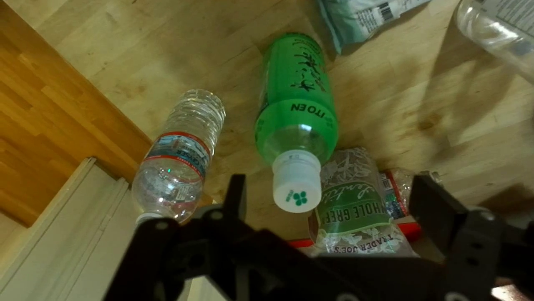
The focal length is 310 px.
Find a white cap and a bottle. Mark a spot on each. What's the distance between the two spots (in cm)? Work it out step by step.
White cap: at (297, 164), depth ≈ 18.8 cm
Bottle: at (167, 183), depth ≈ 26.7 cm
Offset in the image plane ≈ 10.8 cm
Depth offset = 26.7 − 18.8 = 7.9 cm
Straight-line distance = √(offset in the image plane² + depth offset²) = √(10.8² + 7.9²) = 13.4 cm
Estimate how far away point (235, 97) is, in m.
0.384
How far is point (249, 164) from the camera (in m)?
0.454
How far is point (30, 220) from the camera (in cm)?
210.3
